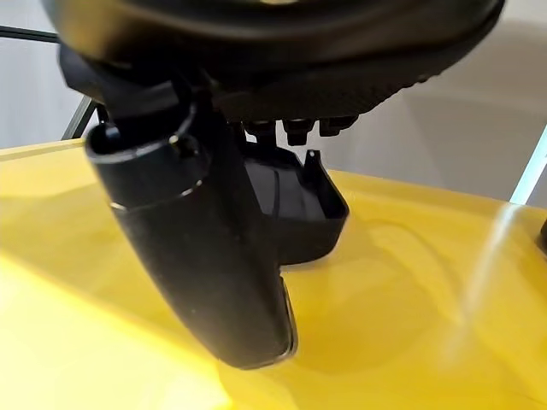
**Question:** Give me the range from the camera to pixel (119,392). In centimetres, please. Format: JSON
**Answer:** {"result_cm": 12.0}

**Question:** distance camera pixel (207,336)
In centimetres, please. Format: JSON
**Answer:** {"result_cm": 8.3}

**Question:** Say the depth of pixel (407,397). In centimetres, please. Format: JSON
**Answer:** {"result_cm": 12.1}

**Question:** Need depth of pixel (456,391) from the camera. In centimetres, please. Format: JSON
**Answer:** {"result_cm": 12.7}

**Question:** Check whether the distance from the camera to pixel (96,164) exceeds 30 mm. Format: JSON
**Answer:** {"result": true}

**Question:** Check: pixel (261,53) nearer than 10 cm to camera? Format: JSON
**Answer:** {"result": true}

